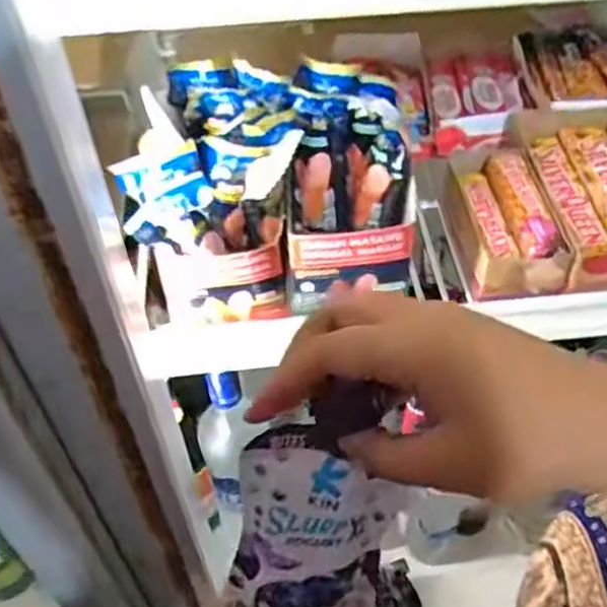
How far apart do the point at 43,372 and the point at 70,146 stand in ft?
0.447

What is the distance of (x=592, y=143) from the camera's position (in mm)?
657

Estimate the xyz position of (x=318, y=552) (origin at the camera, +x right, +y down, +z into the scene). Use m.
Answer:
(0.007, 0.119, 0.348)

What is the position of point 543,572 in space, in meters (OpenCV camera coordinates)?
(0.183, 0.205, 0.548)

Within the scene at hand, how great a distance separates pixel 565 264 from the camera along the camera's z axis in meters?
0.556

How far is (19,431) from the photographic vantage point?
0.383 metres

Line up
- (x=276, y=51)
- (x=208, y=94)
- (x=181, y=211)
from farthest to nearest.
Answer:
(x=276, y=51)
(x=208, y=94)
(x=181, y=211)

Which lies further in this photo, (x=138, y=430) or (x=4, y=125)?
(x=138, y=430)

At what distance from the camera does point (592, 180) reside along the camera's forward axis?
2.054ft

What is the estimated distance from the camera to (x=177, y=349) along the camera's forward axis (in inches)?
21.91

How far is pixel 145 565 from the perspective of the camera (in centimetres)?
58.2

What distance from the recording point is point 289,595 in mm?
357

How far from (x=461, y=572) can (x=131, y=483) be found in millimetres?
432

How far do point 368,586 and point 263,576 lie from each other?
5.4cm

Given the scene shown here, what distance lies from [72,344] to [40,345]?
1.7 cm

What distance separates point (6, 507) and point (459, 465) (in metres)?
0.273

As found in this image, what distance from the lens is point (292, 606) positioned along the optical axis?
36.0 cm

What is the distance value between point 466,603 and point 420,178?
442 millimetres

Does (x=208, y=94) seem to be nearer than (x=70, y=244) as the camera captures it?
No

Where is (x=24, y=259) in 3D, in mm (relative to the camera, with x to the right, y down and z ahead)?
(-130, -20, 351)

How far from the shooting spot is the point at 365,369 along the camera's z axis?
0.925 feet

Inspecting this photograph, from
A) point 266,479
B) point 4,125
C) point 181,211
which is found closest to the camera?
point 4,125
